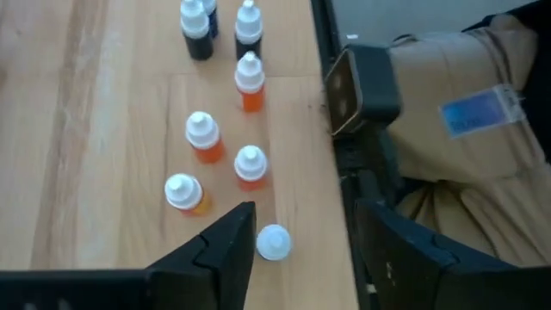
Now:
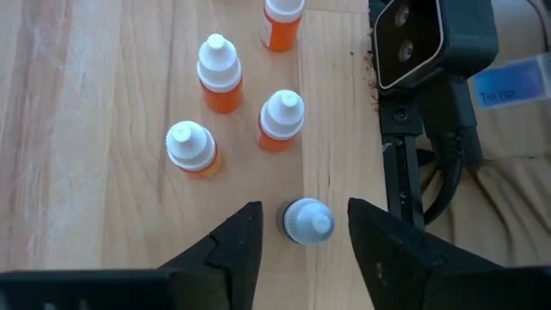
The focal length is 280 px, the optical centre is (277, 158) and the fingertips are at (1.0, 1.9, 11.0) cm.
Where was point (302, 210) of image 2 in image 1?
[269, 235]
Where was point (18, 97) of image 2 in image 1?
[53, 161]
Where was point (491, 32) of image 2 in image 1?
[394, 91]
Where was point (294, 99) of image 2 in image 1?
[254, 153]
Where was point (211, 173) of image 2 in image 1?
[200, 210]
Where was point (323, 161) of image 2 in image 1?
[290, 194]
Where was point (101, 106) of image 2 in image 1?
[115, 163]
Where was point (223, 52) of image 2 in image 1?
[203, 122]
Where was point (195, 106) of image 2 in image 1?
[187, 158]
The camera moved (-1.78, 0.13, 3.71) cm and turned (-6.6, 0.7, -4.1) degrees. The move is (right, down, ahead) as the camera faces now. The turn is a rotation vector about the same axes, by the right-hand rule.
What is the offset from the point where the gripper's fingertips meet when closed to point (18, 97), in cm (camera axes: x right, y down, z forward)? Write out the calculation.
In image 1: (53, 161)
Lens distortion: small
With the camera's turn undone = (53, 161) rotated by (6.6, -0.7, 4.1) degrees = (47, 112)
Disparity in x = 47 - 18 = 29 px
Pixels from centre = 47 - 277 = -230 px
Depth = (focal length * move right - pixels from centre * move ahead) / disparity = (280 * (-1.78) - (-230) * 3.71) / 29 = (-498.4 - (-853.3)) / 29 = 354.9 / 29 = 12.2 cm
Right of the camera = (x - centre x) * depth / focal length = (18 - 277) * 12.2 / 280 = -11.3 cm
Down from the camera = (y - centre y) * depth / focal length = (97 - 158) * 12.2 / 280 = -2.7 cm
Offset = (right, down, depth) - fingertips = (-11.3, -2.7, 12.2) - (1.0, 1.9, 11.0) = (-12.3, -4.6, 1.2) cm
Between the fingers? no
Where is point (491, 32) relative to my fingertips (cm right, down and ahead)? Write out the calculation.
In image 1: (394, 91)
Lens distortion: small
With the camera's turn undone = (394, 91) rotated by (6.6, -0.7, 4.1) degrees = (400, 65)
Disparity in x = 400 - 491 = -91 px
Pixels from centre = 400 - 277 = 123 px
Depth = (focal length * move right - pixels from centre * move ahead) / disparity = (280 * (-1.78) - 123 * 3.71) / (-91) = (-498.4 - 456.33) / (-91) = -954.73 / (-91) = 10.5 cm
Right of the camera = (x - centre x) * depth / focal length = (491 - 277) * 10.5 / 280 = 8.0 cm
Down from the camera = (y - centre y) * depth / focal length = (32 - 158) * 10.5 / 280 = -4.7 cm
Offset = (right, down, depth) - fingertips = (8.0, -4.7, 10.5) - (1.0, 1.9, 11.0) = (7.0, -6.6, -0.5) cm
Between the fingers? no
